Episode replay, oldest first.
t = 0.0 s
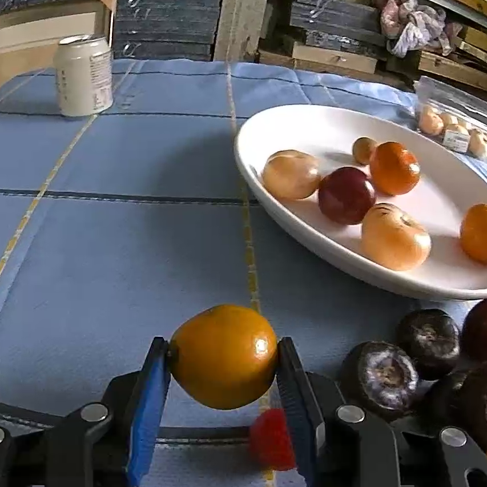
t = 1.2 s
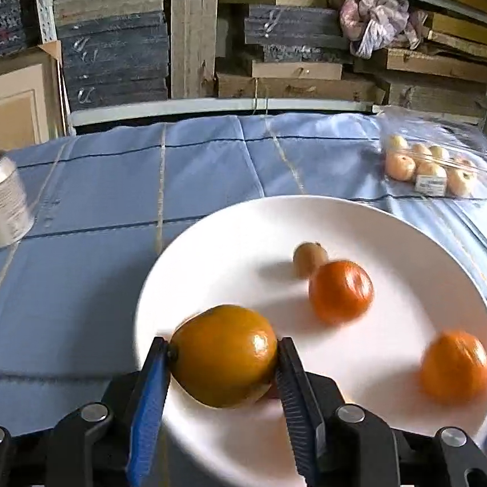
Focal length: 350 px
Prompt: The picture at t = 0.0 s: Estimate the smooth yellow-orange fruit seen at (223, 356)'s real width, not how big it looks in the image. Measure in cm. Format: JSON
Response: {"value_cm": 3.7}

